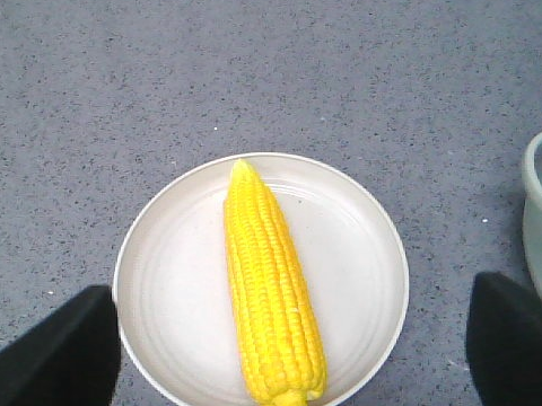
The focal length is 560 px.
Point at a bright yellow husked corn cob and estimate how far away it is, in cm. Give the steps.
Position in the image: (278, 335)
Edge pixels: (233, 302), (306, 287)
Size in the image = √((306 − 233)² + (302 − 287)²) = 75 px
True size ≈ 4.6 cm
Depth = focal length × true size ÷ size in the image = 560 × 4.6 ÷ 75 = 34.3 cm
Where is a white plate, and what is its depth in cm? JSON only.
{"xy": [171, 290], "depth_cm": 38.4}
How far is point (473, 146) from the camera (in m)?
0.470
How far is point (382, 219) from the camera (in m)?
0.401
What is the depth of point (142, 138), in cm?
47.0
